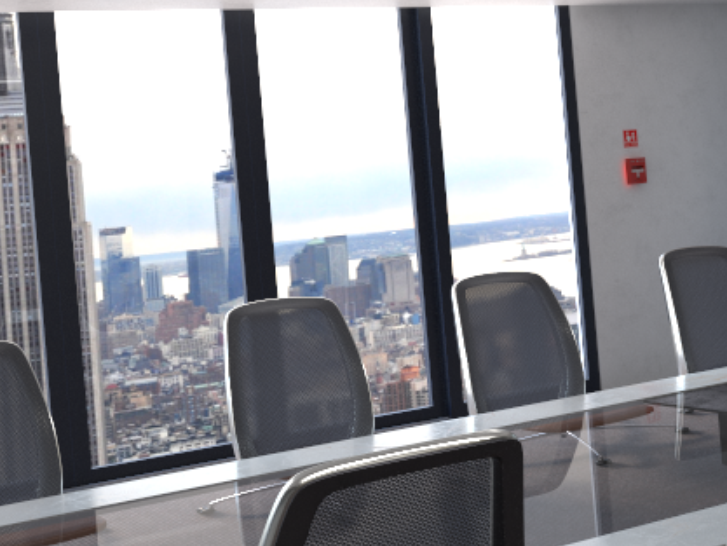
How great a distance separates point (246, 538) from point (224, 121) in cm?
544

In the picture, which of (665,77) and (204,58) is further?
(665,77)

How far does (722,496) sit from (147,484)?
5.52ft

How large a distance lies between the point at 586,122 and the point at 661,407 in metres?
5.30

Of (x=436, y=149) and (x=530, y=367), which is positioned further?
(x=436, y=149)

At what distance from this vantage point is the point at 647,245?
10.2m

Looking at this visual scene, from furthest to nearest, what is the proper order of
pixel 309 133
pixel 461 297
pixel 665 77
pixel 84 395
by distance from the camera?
pixel 665 77, pixel 309 133, pixel 84 395, pixel 461 297

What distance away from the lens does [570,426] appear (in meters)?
4.67

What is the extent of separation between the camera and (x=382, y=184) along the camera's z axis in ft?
30.7

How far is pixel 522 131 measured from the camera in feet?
32.0

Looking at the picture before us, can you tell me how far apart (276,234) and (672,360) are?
9.76 ft

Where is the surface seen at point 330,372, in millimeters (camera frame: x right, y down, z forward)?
(-105, 327, 5223)

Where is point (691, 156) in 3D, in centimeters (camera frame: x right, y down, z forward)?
(223, -79, 1037)

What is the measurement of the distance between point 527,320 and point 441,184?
3.98 metres

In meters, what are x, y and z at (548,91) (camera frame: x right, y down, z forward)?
(1.18, -1.16, 9.84)

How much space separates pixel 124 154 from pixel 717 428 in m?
4.91

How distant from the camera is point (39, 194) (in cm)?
837

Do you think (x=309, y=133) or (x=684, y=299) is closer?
(x=684, y=299)

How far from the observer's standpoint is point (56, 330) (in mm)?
8423

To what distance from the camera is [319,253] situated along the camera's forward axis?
916 centimetres

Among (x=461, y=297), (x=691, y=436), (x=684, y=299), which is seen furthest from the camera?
(x=684, y=299)

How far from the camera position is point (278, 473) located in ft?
14.5

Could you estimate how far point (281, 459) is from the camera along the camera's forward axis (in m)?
4.61
